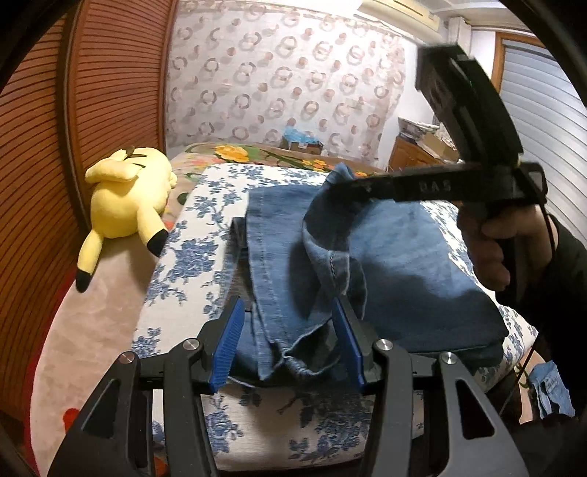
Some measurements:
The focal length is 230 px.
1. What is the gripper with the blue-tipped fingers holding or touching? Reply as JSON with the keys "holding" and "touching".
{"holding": null, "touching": "unclear, possibly the blue denim"}
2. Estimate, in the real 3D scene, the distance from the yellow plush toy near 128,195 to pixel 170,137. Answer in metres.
1.79
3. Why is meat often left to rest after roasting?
Resting helps the meat keep more of its juices when it is cut.
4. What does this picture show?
Two grippers are at work around a piece of blue denim clothing on a flowery cloth in a room.
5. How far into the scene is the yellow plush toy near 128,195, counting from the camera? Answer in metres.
0.42
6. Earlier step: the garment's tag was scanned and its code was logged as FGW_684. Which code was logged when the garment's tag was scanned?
The logged code was FGW_684.
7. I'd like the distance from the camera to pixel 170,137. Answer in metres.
1.77
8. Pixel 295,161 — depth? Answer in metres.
1.28
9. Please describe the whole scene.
A blue denim garment lies on a white cloth with a blue floral pattern, and a person's hand on the right holds a black gripper device over it. Two blue-tipped fingers reach in from the bottom of the view. A yellow plush toy sits to the left beside reddish-brown slatted wood, and a pale patterned curtain hangs at the back.
